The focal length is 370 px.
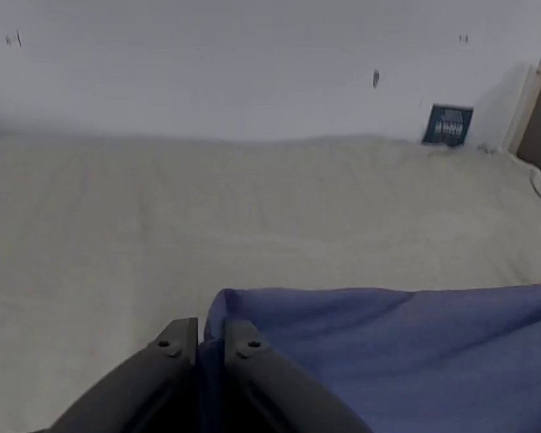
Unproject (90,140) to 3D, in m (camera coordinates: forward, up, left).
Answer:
(0.860, 0.191, 0.465)

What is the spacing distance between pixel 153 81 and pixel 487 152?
1.037 meters

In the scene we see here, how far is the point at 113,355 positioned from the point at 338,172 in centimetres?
64.1

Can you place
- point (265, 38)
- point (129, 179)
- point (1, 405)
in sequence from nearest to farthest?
point (1, 405)
point (129, 179)
point (265, 38)

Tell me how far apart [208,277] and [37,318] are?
274 millimetres

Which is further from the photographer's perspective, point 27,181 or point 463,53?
point 463,53

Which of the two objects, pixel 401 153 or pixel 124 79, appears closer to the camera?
pixel 124 79

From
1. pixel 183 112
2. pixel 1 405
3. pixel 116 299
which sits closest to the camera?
pixel 1 405

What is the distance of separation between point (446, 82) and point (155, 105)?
2.799 feet

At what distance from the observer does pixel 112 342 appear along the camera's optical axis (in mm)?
464

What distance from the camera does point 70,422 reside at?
59 mm

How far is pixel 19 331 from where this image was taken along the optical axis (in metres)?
0.435

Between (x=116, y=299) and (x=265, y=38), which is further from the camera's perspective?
(x=265, y=38)

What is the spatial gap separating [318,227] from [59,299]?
477 mm

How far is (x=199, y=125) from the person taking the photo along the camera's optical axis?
951 mm

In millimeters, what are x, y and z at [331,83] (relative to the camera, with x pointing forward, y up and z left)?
(941, 351, -172)

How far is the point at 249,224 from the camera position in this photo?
69.7cm

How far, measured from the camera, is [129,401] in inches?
2.76

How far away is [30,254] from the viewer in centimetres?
54.1

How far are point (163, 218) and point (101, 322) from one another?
0.812 ft

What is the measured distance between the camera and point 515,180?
936mm

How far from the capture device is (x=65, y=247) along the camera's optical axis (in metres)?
0.572

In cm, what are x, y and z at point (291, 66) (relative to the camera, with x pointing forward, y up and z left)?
(89.0, 38.0, -6.1)
